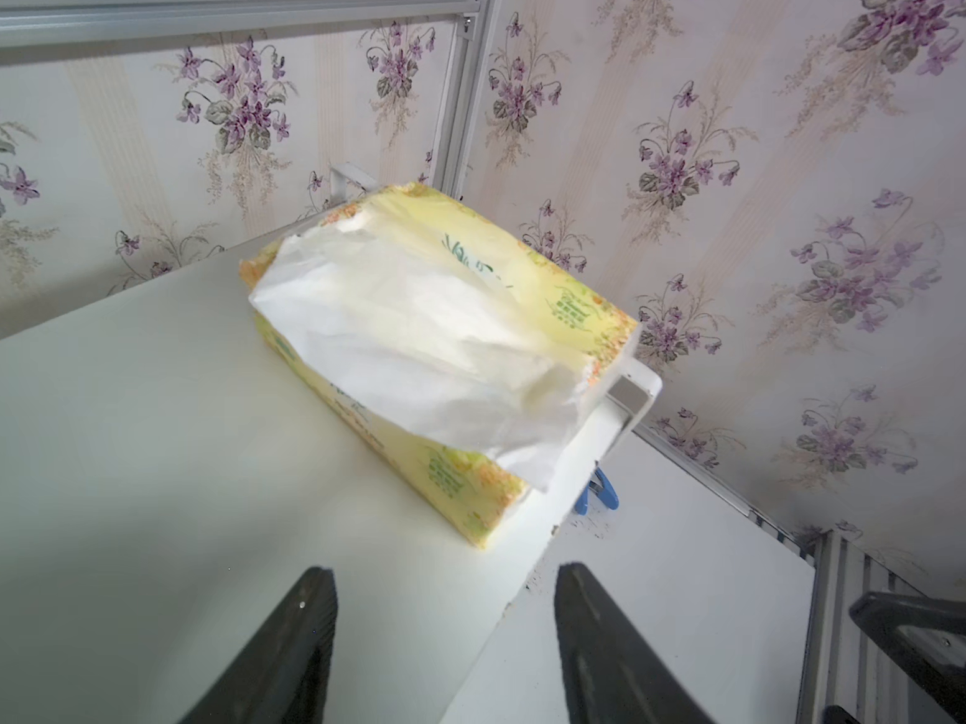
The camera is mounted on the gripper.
Query: Measure how far the soft yellow plastic tissue pack at column 442, row 347 sits above or below the gripper's centerline in the wrist view. Measure in centimetres. Round it. Spell it out.
Result: three centimetres up
Query: How far is the soft yellow plastic tissue pack at column 442, row 347 in front of your fingers, counting only the direction they point? Measure in centimetres. Round it. Spell it out.
Result: five centimetres
